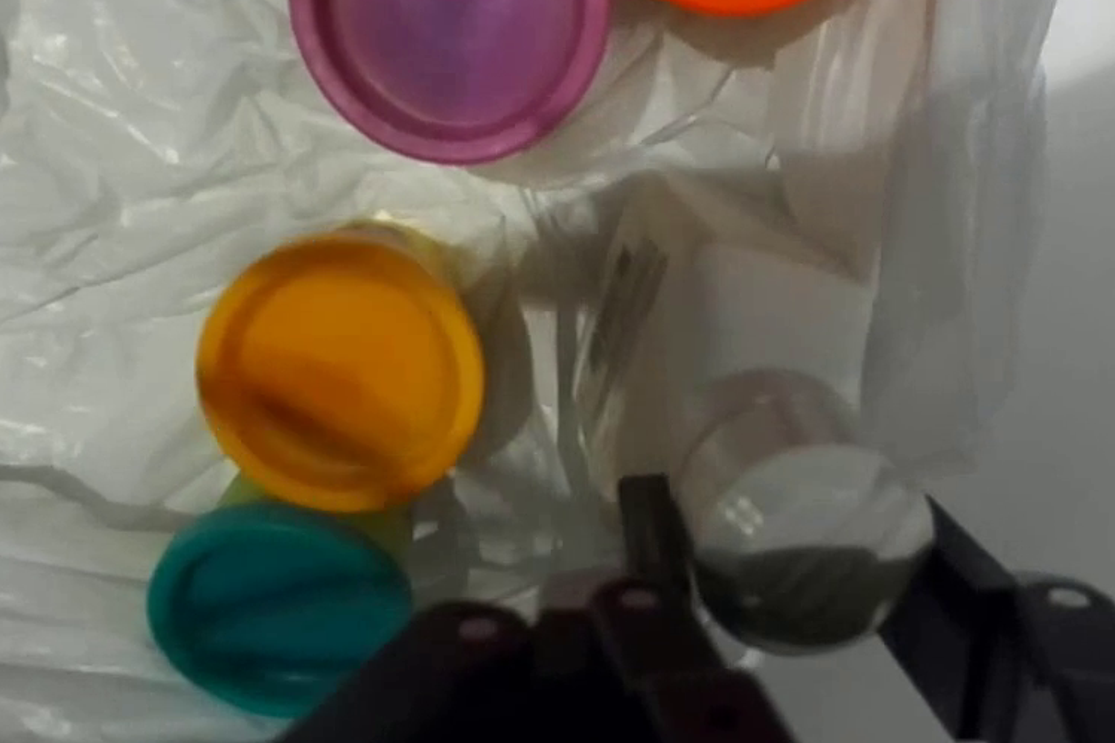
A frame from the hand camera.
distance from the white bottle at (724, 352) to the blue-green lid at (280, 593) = 99 mm
